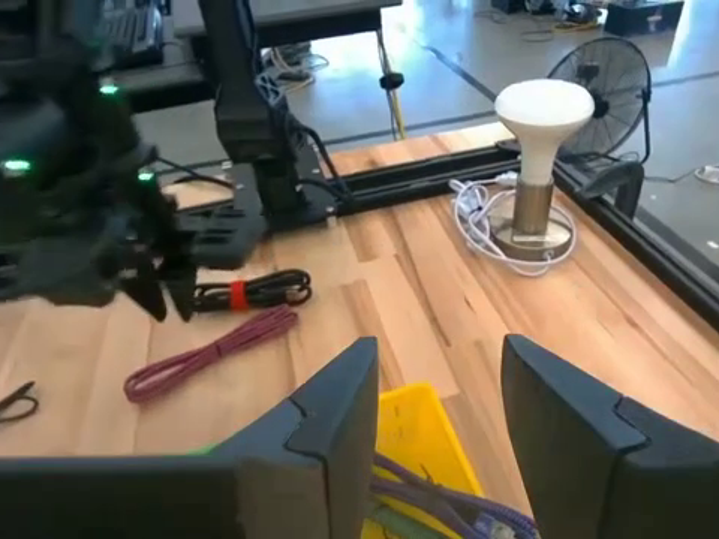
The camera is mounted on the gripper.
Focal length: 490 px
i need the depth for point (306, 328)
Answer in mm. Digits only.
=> 494
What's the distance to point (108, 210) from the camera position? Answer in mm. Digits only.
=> 314
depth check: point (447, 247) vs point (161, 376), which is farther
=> point (447, 247)
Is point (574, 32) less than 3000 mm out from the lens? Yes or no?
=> No
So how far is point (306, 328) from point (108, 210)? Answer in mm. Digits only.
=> 228
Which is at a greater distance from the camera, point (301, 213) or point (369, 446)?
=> point (301, 213)
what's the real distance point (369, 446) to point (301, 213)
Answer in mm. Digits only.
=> 543
